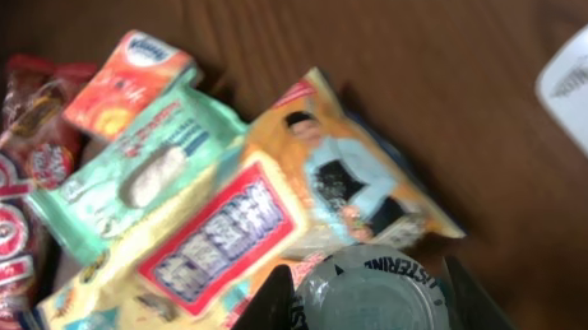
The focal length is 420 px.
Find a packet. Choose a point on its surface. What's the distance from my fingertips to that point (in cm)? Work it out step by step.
Where the fingertips would meet: at (355, 299), depth ≈ 9.5 cm
Packet: at (146, 65), depth ≈ 26.9 cm
Ahead = object depth - fingertip depth = 26.9 - 9.5 = 17.4 cm
Right of the fingertips ≈ -13.7 cm
Down from the fingertips ≈ -8.8 cm
Straight-line distance = √(ahead² + right² + down²) = √(17.4² + (-13.7)² + (-8.8)²) = 23.8 cm
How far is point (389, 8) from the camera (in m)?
0.318
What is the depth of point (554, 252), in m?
0.248
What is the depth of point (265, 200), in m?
0.207
